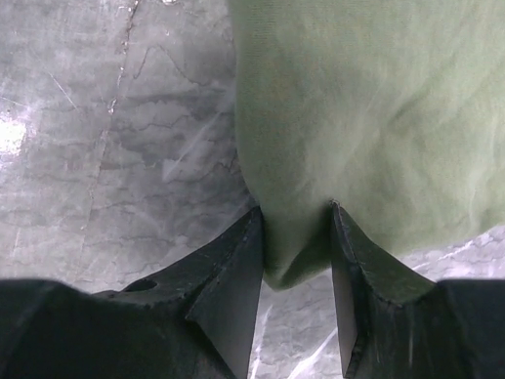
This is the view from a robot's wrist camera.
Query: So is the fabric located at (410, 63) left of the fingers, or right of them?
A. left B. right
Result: B
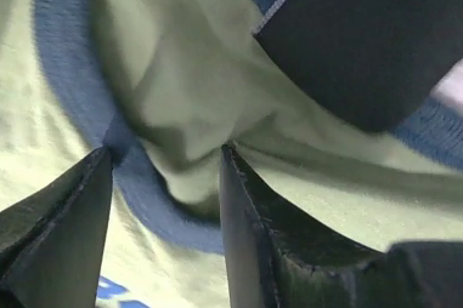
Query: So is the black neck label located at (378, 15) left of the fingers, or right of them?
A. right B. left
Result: A
